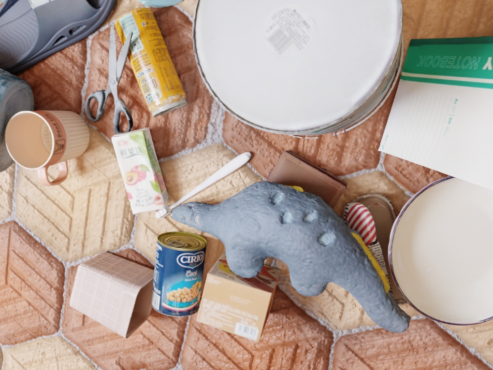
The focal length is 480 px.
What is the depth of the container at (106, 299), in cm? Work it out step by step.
Opposite edges: (74, 278), (151, 309)
True span: about 13.1 cm
Span in the image = sqrt((151 - 74)^2 + (309 - 278)^2) = 83 px
Distance = focal length * true span / span in the image = 480 * 13.1 / 83 = 75.8 cm
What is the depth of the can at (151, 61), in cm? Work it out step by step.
Opposite edges: (130, 11), (171, 111)
True span: about 15.5 cm
Span in the image = sqrt((171 - 130)^2 + (111 - 11)^2) = 108 px
Distance = focal length * true span / span in the image = 480 * 15.5 / 108 = 68.9 cm
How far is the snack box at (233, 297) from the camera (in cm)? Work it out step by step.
Opposite edges: (265, 265), (244, 337)
True span: about 10.9 cm
Span in the image = sqrt((265 - 244)^2 + (337 - 265)^2) = 75 px
Distance = focal length * true span / span in the image = 480 * 10.9 / 75 = 69.8 cm
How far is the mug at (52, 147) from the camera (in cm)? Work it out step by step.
Opposite edges: (5, 142), (89, 142)
True span: about 12.9 cm
Span in the image = 89 - 5 = 84 px
Distance = focal length * true span / span in the image = 480 * 12.9 / 84 = 73.7 cm
